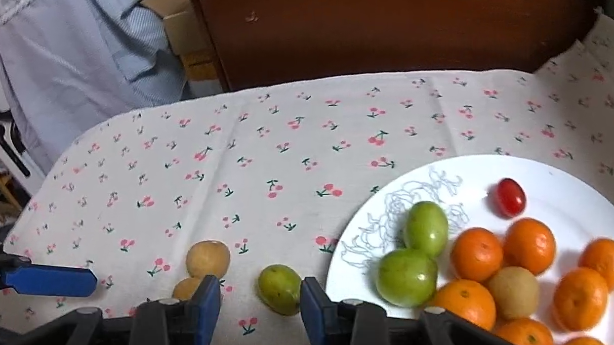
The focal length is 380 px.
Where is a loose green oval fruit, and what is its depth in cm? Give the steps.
Position in the image: (280, 289)
Endpoints: (276, 313), (279, 264)
Size in pixels = sqrt((279 - 276)^2 + (313 - 264)^2) = 49 px
Actual size ≈ 2.7 cm
Depth = focal length * actual size / size in pixels = 380 * 2.7 / 49 = 20.9 cm
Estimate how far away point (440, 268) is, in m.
0.19
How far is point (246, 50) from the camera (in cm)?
42.0
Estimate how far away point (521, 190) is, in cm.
19.0
